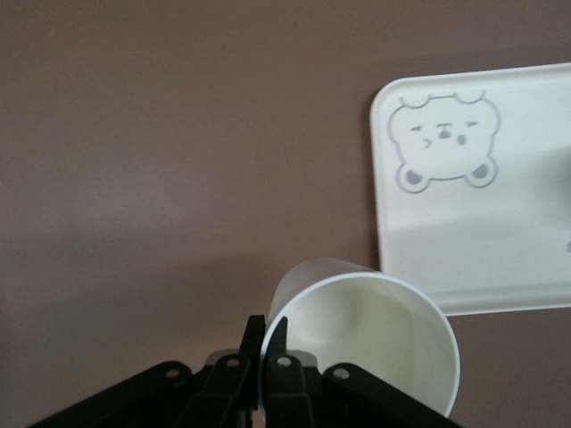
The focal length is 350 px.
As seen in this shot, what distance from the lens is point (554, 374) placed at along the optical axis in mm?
334

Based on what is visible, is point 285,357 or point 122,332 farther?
point 122,332

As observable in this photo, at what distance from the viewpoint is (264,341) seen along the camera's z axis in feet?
0.426

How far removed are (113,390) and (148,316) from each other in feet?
0.859

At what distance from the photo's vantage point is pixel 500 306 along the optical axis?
0.326 meters

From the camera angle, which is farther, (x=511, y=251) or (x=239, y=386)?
(x=511, y=251)

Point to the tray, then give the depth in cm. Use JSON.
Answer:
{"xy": [482, 249], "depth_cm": 32.6}

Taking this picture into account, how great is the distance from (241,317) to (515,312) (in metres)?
0.266

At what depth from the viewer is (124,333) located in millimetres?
346

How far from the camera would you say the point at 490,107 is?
31.8cm

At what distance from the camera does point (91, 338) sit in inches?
13.68

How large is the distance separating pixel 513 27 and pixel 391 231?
218 millimetres

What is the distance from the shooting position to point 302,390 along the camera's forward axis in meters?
0.099

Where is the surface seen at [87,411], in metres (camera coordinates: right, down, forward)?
(-0.054, 0.052, 0.092)

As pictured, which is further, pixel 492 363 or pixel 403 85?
pixel 492 363

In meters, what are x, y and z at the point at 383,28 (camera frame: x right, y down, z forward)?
(0.088, -0.176, 0.318)

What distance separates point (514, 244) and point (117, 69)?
0.414m

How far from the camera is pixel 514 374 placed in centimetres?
33.5
